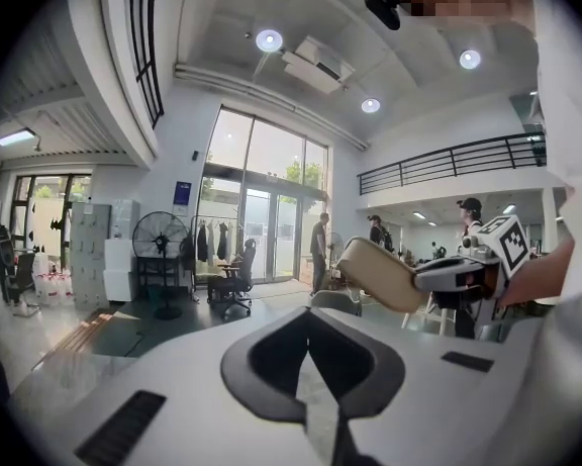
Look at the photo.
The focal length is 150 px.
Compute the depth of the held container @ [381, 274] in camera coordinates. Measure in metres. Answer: 0.20 m.
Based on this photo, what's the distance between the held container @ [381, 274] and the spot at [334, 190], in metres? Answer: 4.48 m.
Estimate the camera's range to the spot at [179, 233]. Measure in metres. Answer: 2.54 m.
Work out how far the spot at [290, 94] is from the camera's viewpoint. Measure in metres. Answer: 3.34 m.
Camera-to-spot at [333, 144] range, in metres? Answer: 4.37 m.
